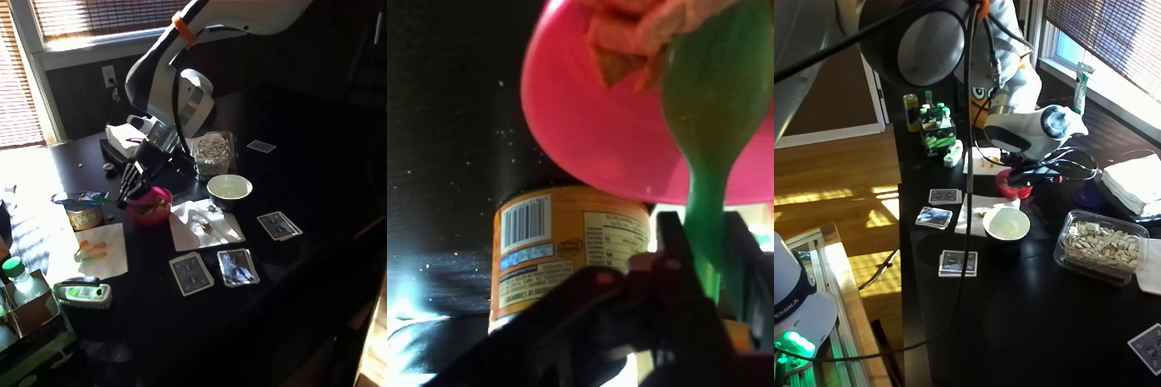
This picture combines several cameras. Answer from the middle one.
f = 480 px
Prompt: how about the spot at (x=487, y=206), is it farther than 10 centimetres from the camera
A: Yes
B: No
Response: A

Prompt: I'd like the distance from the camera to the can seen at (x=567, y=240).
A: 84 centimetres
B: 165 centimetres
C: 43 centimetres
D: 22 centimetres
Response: D

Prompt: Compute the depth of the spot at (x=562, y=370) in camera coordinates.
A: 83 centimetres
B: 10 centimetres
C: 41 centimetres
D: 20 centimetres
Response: B

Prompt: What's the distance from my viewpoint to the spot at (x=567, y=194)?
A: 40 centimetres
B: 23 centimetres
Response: B

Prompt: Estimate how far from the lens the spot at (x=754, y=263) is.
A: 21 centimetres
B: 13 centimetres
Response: B

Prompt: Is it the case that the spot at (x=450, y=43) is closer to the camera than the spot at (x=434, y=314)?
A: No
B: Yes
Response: B

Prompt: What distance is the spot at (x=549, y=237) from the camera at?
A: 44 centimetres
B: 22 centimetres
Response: B

